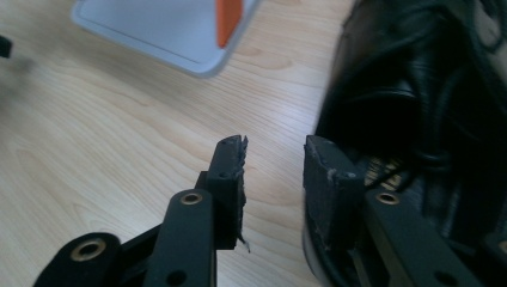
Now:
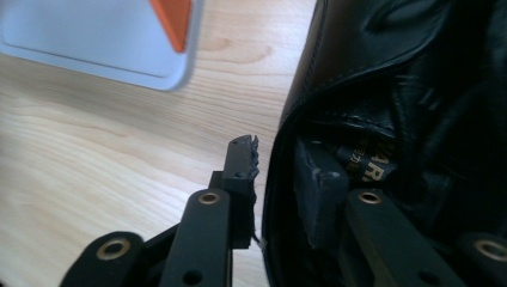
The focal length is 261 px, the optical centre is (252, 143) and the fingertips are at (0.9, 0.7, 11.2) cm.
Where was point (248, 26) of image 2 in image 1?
[278, 44]
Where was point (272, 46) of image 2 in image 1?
[293, 61]
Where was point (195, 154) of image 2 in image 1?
[203, 132]
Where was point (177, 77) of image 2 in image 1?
[211, 65]
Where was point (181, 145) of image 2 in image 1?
[193, 122]
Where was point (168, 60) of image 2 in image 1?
[208, 51]
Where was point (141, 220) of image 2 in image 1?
[130, 183]
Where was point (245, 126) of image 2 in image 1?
[254, 116]
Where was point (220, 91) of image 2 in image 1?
[242, 85]
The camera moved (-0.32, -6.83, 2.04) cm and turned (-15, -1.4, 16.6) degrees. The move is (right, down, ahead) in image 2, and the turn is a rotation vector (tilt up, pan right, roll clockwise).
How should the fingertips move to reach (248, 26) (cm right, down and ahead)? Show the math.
In image 1: (278, 44)
Lens distortion: small
Corrected for the turn = (278, 44) rotated by (15, 1.4, -16.6) degrees = (244, -49)
Shift in y = -49 − 26 = -75 px
Pixels from centre = -49 − 143 = -192 px
Depth = (focal length × move down − pixels from centre × move ahead) / shift = (261 × (-6.83) − (-192) × 2.04) / (-75) = (-1782.63 − (-391.68)) / (-75) = -1390.95 / (-75) = 18.5 cm
Right of the camera = (x − centre x) × depth / focal length = (248 − 252) × 18.5 / 261 = -0.3 cm
Down from the camera = (y − centre y) × depth / focal length = (26 − 143) × 18.5 / 261 = -8.3 cm
Offset = (right, down, depth) − fingertips = (-0.3, -8.3, 18.5) − (0.9, 0.7, 11.2) = (-1.2, -9.0, 7.3) cm
Would closing now pinch that exact spot? no
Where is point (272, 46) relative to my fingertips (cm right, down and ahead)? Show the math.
In image 1: (293, 61)
Lens distortion: small
Corrected for the turn = (293, 61) rotated by (15, 1.4, -16.6) degrees = (266, -33)
Shift in y = -33 − 46 = -79 px
Pixels from centre = -33 − 143 = -176 px
Depth = (focal length × move down − pixels from centre × move ahead) / shift = (261 × (-6.83) − (-176) × 2.04) / (-79) = (-1782.63 − (-359.04)) / (-79) = -1423.59 / (-79) = 18.0 cm
Right of the camera = (x − centre x) × depth / focal length = (272 − 252) × 18.0 / 261 = 1.4 cm
Down from the camera = (y − centre y) × depth / focal length = (46 − 143) × 18.0 / 261 = -6.7 cm
Offset = (right, down, depth) − fingertips = (1.4, -6.7, 18.0) − (0.9, 0.7, 11.2) = (0.5, -7.4, 6.8) cm
Would closing now pinch that exact spot? no
